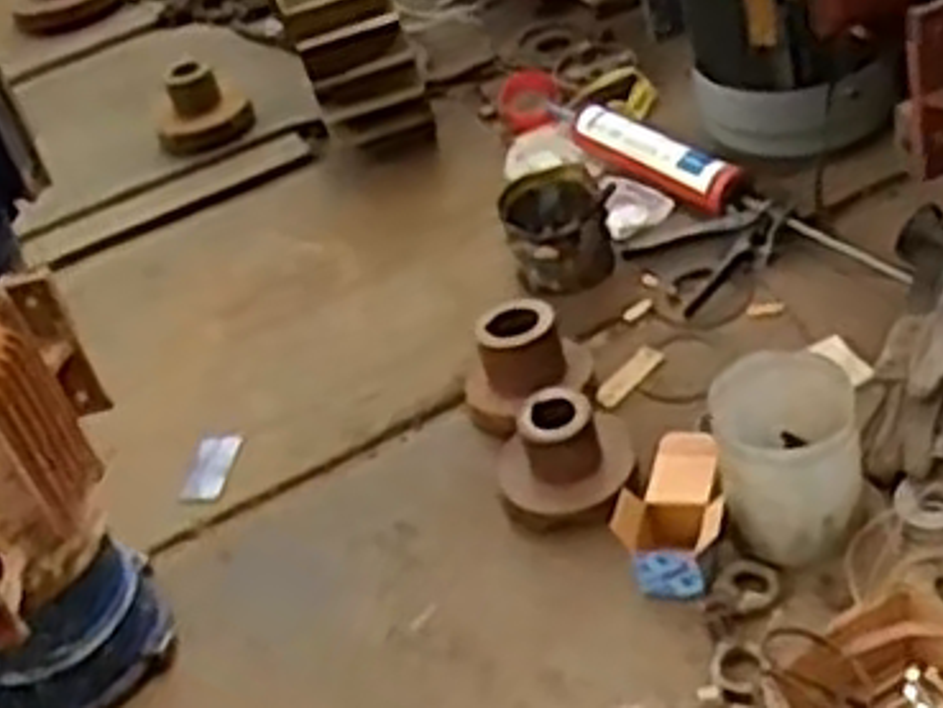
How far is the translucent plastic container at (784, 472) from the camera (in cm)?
126.9
